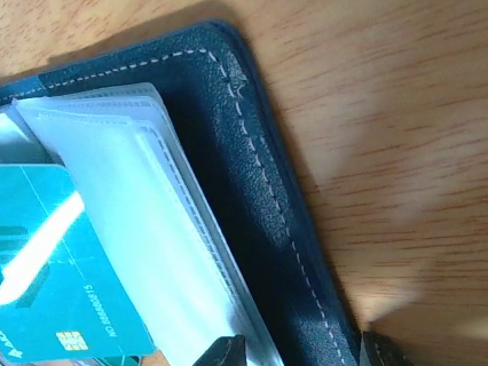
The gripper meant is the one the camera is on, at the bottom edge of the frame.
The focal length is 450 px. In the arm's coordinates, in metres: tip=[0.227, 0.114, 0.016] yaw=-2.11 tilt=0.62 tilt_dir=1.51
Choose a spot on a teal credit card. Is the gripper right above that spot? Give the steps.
Teal credit card: pixel (14, 221)
Going straight down, the gripper lands at: (312, 347)
Offset right in the picture ≈ -0.088 m
Offset up in the picture ≈ 0.003 m
Picture right, in the arm's axes = (cos(yaw), sin(yaw)) = (cos(-2.11), sin(-2.11)) = (-0.513, -0.858)
Picture up, in the arm's axes = (-sin(yaw), cos(yaw)) = (0.858, -0.513)
Move = offset right × picture right + offset up × picture up = -0.088 × (-0.513, -0.858) + 0.003 × (0.858, -0.513) = (0.048, 0.074) m
Goal = tip + move = (0.227, 0.114) + (0.048, 0.074) = (0.275, 0.188) m
Length of the move = √(0.048² + 0.074²) = 0.088 m
Lined up (within 0.02 m)? 0.088 ≥ 0.02, so no
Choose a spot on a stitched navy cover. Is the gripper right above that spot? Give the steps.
Stitched navy cover: pixel (201, 66)
Going straight down, the gripper lands at: (312, 347)
Offset right in the picture ≈ -0.021 m
Offset up in the picture ≈ 0.059 m
Picture right, in the arm's axes = (cos(yaw), sin(yaw)) = (cos(-2.11), sin(-2.11)) = (-0.513, -0.858)
Picture up, in the arm's axes = (-sin(yaw), cos(yaw)) = (0.858, -0.513)
Move = offset right × picture right + offset up × picture up = -0.021 × (-0.513, -0.858) + 0.059 × (0.858, -0.513) = (0.061, -0.012) m
Goal = tip + move = (0.227, 0.114) + (0.061, -0.012) = (0.288, 0.102) m
Length of the move = √(0.061² + (-0.012)²) = 0.062 m
Lined up (within 0.02 m)? 0.062 ≥ 0.02, so no
